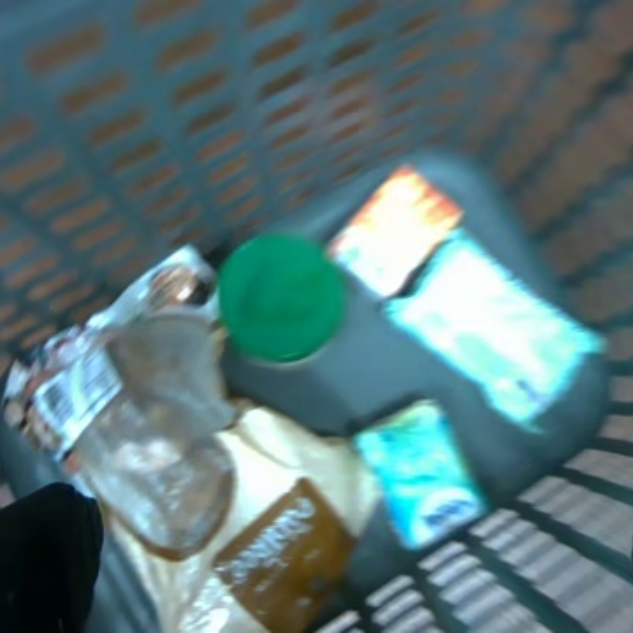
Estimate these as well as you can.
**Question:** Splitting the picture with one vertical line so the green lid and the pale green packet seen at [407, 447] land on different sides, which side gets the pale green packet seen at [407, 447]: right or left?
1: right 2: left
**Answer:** 1

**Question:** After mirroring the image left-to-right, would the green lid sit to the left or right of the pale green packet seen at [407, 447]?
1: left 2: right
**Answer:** 2

